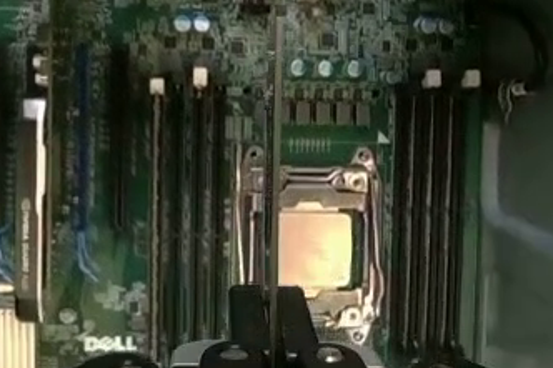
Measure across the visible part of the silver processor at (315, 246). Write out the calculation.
Physical size ≈ 4.2 cm
Edge pixels: (315, 212), (315, 293)
Size in the image = 293 - 212 = 81 px
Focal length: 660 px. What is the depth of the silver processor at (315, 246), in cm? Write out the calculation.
Distance from the camera = focal length × physical size / size in the image = 660 × 4.2 / 81 = 34.2 cm
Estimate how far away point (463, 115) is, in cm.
33.8
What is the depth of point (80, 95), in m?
0.33
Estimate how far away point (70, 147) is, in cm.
29.1
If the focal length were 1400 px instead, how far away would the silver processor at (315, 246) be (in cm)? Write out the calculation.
Distance from the camera = focal length × physical size / size in the image = 1400 × 4.2 / 81 = 72.6 cm
